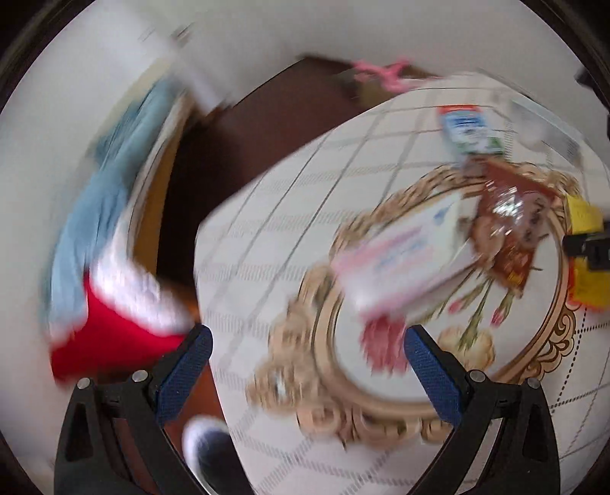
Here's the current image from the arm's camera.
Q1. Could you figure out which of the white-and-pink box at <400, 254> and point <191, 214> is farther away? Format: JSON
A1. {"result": "point <191, 214>"}

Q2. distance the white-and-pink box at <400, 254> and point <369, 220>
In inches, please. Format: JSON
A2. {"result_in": 2.7}

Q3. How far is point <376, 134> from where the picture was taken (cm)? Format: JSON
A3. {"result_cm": 23.5}

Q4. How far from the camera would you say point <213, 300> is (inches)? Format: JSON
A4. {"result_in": 9.7}

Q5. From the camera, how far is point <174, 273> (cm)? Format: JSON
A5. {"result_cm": 109.1}

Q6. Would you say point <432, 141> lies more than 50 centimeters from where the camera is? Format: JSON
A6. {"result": false}

